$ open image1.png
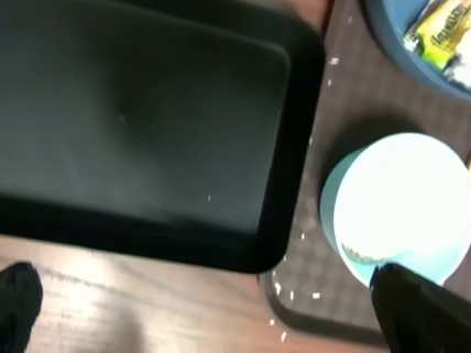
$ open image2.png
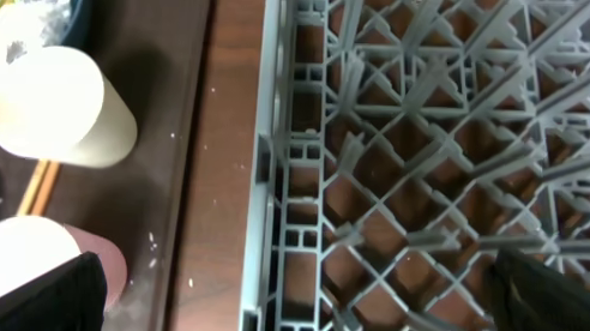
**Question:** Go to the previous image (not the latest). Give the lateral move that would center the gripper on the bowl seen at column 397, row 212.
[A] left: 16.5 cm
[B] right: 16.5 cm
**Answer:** B

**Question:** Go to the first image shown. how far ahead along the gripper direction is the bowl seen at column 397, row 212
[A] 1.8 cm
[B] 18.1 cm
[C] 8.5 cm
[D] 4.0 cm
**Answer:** B

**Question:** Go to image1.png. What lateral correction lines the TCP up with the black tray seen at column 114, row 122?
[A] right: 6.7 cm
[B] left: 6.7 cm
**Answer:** B

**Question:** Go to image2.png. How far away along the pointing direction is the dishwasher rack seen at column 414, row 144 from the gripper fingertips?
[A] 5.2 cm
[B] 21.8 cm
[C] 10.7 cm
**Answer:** B

